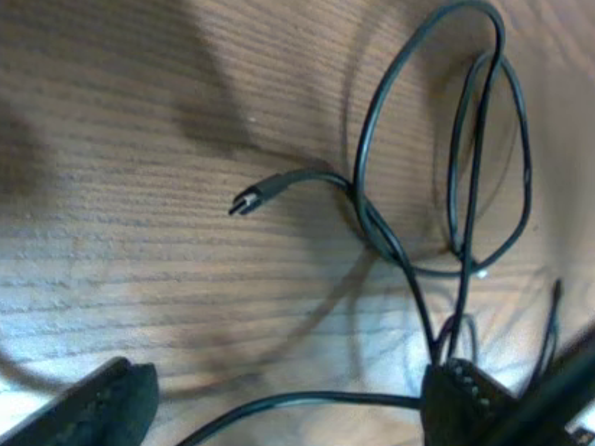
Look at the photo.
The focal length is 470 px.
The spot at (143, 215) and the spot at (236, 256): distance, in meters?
~0.040 meters
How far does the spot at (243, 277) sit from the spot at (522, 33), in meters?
~0.247 meters
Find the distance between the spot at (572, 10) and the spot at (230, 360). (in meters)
~0.355 meters
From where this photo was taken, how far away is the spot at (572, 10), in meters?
~0.348 meters
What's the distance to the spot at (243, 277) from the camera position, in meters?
~0.175 meters
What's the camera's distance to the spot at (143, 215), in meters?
~0.144 meters
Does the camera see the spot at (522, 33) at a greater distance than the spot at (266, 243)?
Yes
